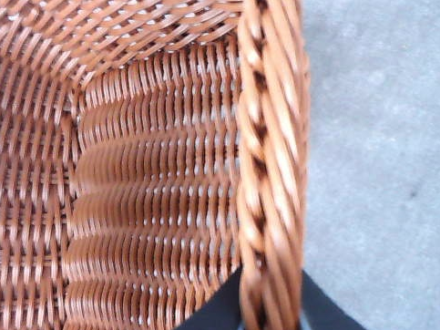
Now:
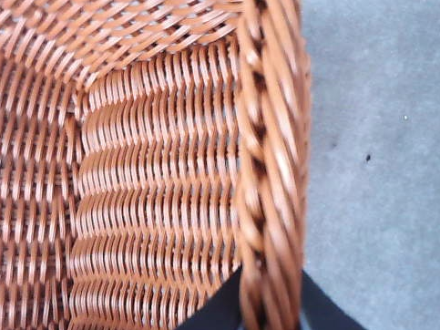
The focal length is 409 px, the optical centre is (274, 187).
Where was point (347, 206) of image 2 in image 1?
[423, 261]
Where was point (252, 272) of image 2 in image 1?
moved
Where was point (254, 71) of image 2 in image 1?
moved
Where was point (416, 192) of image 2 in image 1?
out of view
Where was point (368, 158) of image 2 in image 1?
out of view
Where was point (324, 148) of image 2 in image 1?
[402, 196]
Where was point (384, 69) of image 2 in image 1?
out of view
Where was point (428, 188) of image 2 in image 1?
out of view
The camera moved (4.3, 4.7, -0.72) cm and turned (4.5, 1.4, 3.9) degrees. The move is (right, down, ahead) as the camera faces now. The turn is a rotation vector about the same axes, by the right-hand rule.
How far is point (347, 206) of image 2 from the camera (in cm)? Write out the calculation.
Same point in image 1: (423, 261)
Lens distortion: small
With the camera's turn undone = (423, 261) rotated by (-4.5, -1.4, -3.9) degrees = (420, 284)
Parallax in y = 284 - 206 = 78 px
Pixels from centre = 284 - 187 = 97 px
Depth = (focal length * move down - pixels from centre * move ahead) / parallax = (409 * 4.7 - 97 * (-0.72)) / 78 = (1922.3 - (-69.84)) / 78 = 1992.14 / 78 = 25.5 cm
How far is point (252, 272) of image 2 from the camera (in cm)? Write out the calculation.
Same point in image 1: it moved, so can't triangulate
Estimated depth: about 9.3 cm
